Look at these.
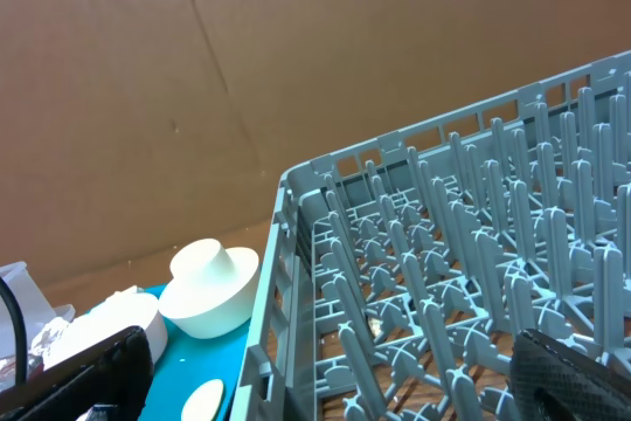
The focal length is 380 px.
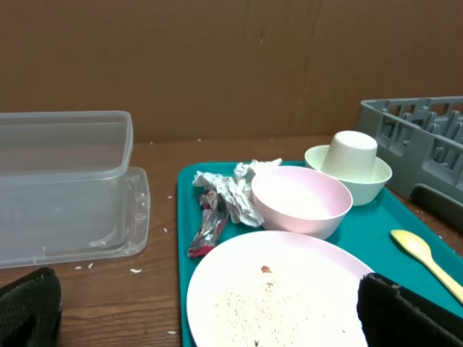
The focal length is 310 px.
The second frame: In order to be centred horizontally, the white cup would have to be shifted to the left.
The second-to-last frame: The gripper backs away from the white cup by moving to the right.
